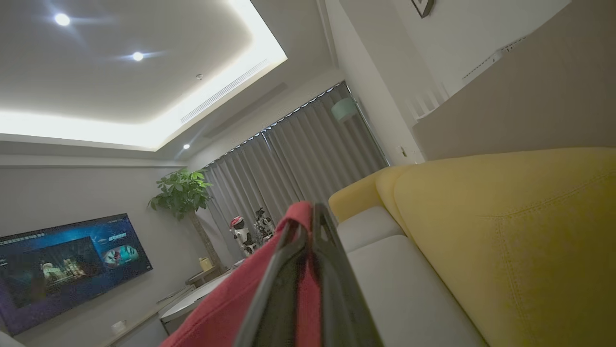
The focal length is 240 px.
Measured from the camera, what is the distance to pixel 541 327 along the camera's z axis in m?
0.320

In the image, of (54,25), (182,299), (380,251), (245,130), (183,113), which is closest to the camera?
(380,251)

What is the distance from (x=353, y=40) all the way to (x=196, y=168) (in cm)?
336.6

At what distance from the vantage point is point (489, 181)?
1.414 ft

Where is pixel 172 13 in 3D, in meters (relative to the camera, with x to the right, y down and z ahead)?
(-1.103, -1.450, 1.856)

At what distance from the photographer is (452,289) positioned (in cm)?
71.8

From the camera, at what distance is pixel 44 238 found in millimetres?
1853

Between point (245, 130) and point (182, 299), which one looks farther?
point (245, 130)

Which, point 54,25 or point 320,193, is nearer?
point 54,25

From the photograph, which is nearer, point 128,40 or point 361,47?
point 361,47

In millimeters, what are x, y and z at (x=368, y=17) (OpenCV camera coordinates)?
(403, -1182, 1571)

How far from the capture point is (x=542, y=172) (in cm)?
35.2

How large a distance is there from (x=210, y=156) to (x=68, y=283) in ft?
8.502

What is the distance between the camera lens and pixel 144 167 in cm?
327.9

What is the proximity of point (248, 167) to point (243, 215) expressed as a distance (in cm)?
81.4

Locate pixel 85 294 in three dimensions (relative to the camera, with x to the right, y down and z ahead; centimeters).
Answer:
(-192.0, 86.7, 195.4)

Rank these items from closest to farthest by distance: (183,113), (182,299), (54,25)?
1. (54,25)
2. (182,299)
3. (183,113)

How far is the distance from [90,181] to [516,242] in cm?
345.7

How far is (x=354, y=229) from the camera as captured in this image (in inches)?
79.36

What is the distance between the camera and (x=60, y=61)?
175.4 cm

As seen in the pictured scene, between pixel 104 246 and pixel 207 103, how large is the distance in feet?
6.684

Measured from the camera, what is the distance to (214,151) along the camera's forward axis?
13.177 feet

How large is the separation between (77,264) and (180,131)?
1963 mm
